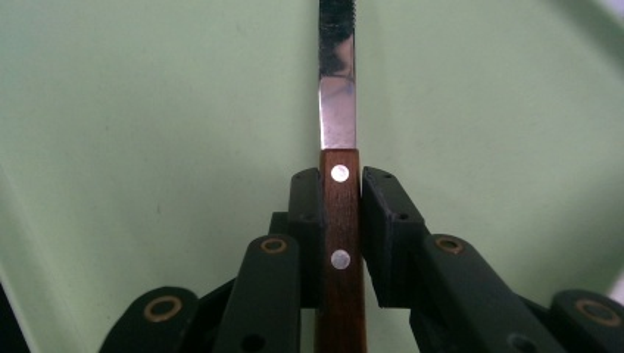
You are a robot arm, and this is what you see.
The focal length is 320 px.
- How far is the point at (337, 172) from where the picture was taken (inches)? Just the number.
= 4
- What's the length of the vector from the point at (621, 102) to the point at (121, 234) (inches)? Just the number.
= 9
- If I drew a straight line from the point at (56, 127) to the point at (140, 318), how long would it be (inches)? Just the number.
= 6
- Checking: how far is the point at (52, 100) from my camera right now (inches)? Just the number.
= 6
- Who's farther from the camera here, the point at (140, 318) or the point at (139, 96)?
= point at (139, 96)
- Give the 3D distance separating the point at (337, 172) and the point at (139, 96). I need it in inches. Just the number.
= 4
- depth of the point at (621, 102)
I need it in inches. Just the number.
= 5
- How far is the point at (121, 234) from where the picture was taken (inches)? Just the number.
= 6
